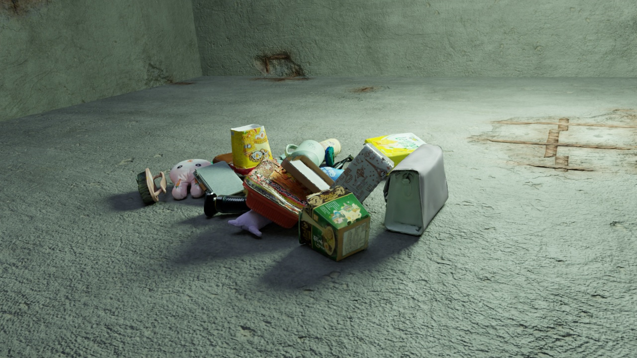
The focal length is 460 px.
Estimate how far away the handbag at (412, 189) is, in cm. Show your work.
Edge pixels: (421, 145), (421, 235)
True size ≈ 19.5 cm
Apparent size = 235 − 145 = 90 px
Depth = focal length × true size / apparent size = 460 × 19.5 / 90 = 99.7 cm
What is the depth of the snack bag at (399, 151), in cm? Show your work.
Edge pixels: (364, 143), (426, 143)
True size ≈ 18.0 cm
Apparent size = 426 − 364 = 62 px
Depth = focal length × true size / apparent size = 460 × 18.0 / 62 = 133.5 cm
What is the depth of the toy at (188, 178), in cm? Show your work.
Edge pixels: (173, 198), (211, 162)
True size ≈ 14.2 cm
Apparent size = √((211 − 173)² + (198 − 162)²) = 52 px
Depth = focal length × true size / apparent size = 460 × 14.2 / 52 = 125.6 cm
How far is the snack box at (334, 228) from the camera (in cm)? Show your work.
Edge pixels: (337, 185), (337, 261)
True size ≈ 14.7 cm
Apparent size = 261 − 185 = 76 px
Depth = focal length × true size / apparent size = 460 × 14.7 / 76 = 89.0 cm
